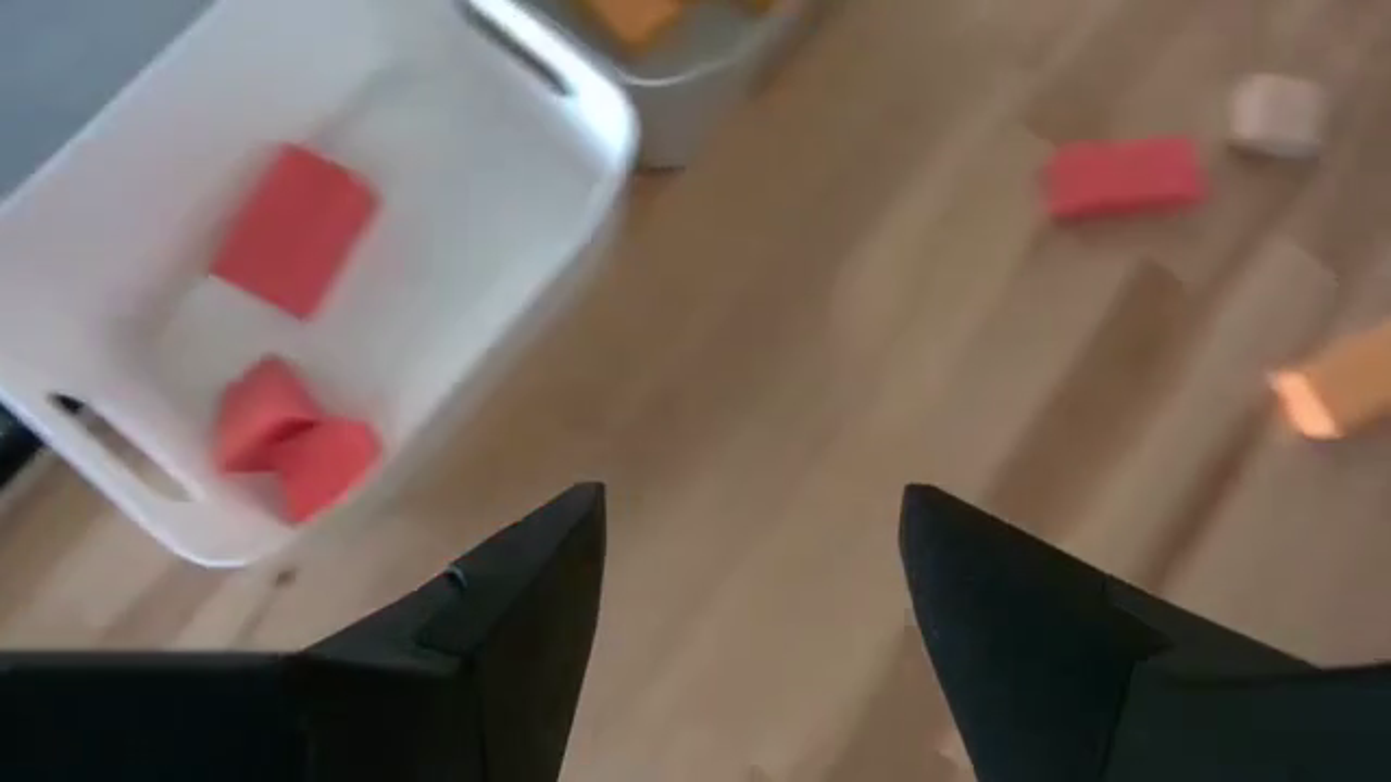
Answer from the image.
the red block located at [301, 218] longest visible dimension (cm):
6.1
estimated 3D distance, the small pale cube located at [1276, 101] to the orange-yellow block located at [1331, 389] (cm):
13.1
